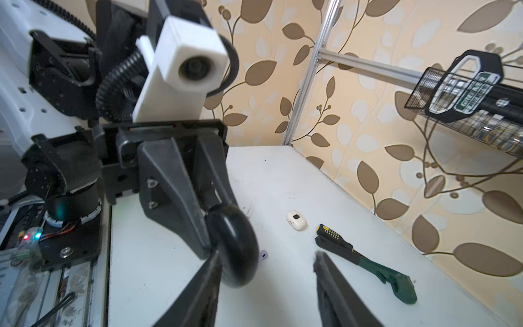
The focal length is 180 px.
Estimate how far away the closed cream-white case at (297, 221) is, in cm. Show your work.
Physical span ≈ 5.6 cm
Opposite edges: (288, 212), (304, 228)
Span in pixels = sqrt((304 - 288)^2 + (228 - 212)^2) = 23 px
Distance from the camera = focal length * physical span / span in pixels = 180 * 5.6 / 23 = 43.8 cm
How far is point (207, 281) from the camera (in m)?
0.07
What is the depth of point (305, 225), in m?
0.47
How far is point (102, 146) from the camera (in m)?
0.12
